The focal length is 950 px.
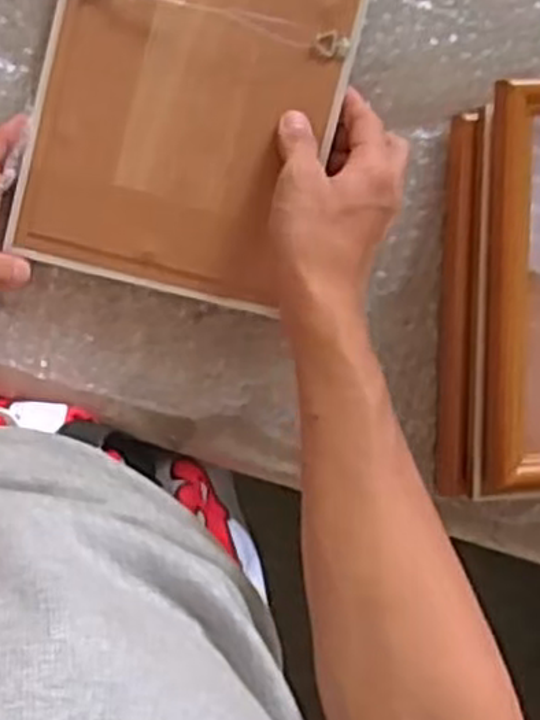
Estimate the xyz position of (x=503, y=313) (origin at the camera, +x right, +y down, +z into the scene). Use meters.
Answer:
(0.130, -0.027, 0.559)

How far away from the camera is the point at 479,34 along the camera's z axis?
1.844ft

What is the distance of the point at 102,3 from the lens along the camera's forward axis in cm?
50.7

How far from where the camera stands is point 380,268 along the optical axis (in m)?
0.58

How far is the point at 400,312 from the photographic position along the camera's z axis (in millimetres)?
585

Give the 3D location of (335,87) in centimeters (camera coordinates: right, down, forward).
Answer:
(3.5, -15.5, 54.0)

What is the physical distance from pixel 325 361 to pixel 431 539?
0.10 meters

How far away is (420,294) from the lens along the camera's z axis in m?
0.59

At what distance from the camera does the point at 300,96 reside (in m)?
0.54

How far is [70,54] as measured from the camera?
50.8 cm

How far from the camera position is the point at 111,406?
0.56m

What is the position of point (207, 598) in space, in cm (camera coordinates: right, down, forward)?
(-2.8, 10.2, 41.0)

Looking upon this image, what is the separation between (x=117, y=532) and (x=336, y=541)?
0.10 m

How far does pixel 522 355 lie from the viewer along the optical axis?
1.832 ft

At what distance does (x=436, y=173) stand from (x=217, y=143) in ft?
0.44

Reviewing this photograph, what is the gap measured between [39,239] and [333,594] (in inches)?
9.91
